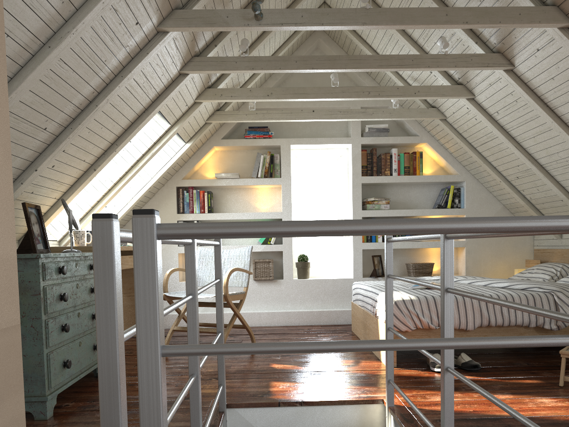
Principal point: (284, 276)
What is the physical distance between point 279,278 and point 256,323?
0.53 meters

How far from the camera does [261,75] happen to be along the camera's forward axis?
4.34m

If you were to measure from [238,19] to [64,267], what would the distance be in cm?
150

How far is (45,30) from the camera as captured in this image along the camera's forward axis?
184cm

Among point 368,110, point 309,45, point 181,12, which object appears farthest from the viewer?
point 309,45

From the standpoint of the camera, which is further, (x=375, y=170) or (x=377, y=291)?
(x=375, y=170)

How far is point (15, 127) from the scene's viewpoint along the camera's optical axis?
216 cm

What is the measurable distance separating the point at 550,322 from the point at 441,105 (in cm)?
212

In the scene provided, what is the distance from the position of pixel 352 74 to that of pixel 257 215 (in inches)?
66.3

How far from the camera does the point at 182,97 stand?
3.41 m

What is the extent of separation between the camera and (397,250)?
5083 millimetres

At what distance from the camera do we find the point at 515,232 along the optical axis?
0.70 m

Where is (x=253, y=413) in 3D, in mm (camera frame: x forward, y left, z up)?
(2449, 157, -683)

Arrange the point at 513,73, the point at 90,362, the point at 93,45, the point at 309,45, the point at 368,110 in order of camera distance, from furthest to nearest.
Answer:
the point at 309,45 > the point at 368,110 > the point at 513,73 > the point at 90,362 > the point at 93,45

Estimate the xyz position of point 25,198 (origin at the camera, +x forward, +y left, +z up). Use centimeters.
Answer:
(275, 146, 44)

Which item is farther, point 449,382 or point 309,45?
point 309,45

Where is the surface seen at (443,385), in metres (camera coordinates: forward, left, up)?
(1.55, -0.50, -0.34)

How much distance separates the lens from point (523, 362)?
3.14m

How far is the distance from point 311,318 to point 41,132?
3.05 m

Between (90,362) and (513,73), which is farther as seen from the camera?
(513,73)

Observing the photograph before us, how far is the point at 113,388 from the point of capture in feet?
2.44

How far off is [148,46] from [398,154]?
315 centimetres

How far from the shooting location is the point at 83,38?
2.05 meters
